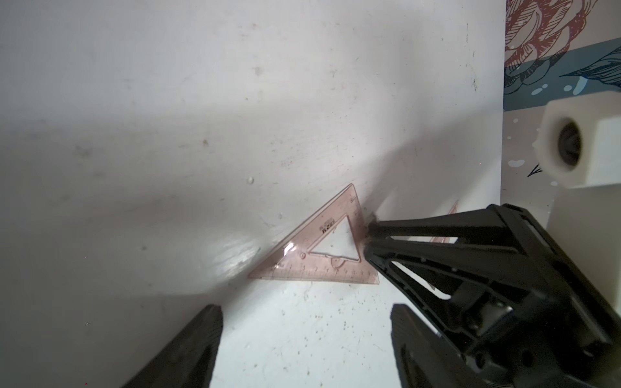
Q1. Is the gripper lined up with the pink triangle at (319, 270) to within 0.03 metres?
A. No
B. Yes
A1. B. Yes

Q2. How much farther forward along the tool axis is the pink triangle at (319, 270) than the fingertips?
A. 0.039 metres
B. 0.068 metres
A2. A. 0.039 metres

